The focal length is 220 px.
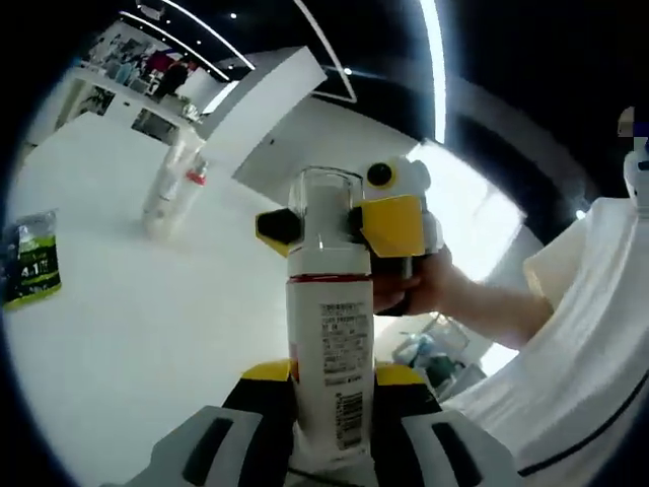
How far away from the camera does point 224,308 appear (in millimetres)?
308

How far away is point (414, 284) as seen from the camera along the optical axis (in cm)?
19.2

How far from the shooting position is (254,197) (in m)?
1.14

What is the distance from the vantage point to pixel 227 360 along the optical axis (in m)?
0.23

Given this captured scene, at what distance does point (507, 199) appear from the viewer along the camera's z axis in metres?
2.07

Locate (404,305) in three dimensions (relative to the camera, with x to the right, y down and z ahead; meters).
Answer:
(0.069, 0.041, 0.205)

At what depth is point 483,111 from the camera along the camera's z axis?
1425 millimetres

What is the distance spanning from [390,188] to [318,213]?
4.60 inches

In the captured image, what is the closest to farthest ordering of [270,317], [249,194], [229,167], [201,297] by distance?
[201,297], [270,317], [249,194], [229,167]

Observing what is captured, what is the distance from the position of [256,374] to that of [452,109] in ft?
9.35

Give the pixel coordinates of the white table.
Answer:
[132, 325]

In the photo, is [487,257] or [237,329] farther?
[487,257]

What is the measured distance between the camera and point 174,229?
0.32 metres

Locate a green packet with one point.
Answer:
(27, 269)

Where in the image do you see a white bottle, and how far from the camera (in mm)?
(328,345), 71 mm

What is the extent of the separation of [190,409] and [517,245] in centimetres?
314.0

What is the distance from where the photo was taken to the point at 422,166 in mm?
180

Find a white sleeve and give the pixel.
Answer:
(568, 335)

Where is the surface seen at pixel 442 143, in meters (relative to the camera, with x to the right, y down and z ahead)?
(1.343, -1.505, 2.116)

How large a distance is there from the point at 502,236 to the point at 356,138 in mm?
2405

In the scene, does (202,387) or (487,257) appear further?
(487,257)
